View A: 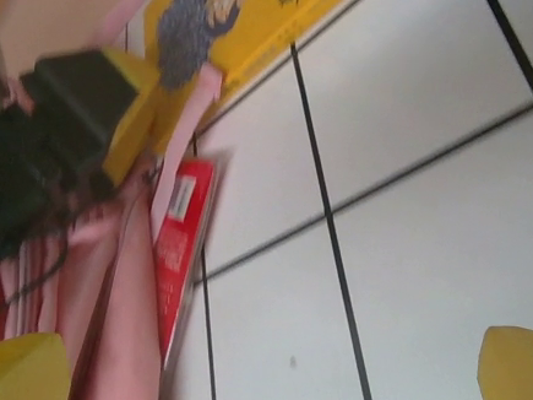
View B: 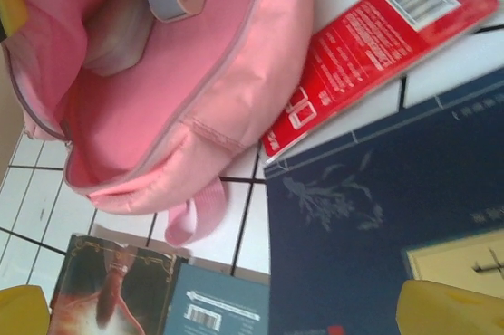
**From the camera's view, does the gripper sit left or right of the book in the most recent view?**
Left

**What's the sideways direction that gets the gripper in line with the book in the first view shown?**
Left

